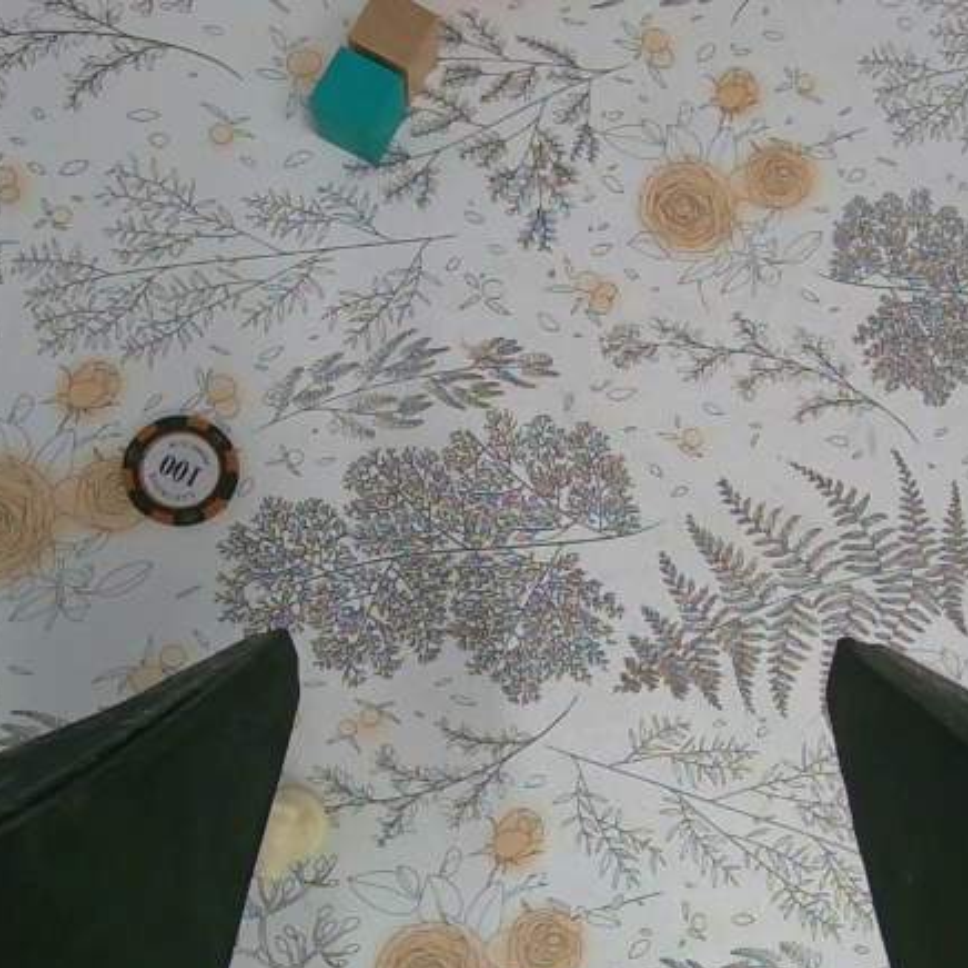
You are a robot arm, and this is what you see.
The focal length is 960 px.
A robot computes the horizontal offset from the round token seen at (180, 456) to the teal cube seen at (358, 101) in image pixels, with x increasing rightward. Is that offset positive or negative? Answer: positive
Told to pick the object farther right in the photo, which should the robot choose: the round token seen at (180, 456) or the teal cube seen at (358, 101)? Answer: the teal cube
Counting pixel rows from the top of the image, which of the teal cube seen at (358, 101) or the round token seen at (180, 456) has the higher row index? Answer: the round token
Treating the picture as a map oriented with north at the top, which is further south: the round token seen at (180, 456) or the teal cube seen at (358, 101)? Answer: the round token
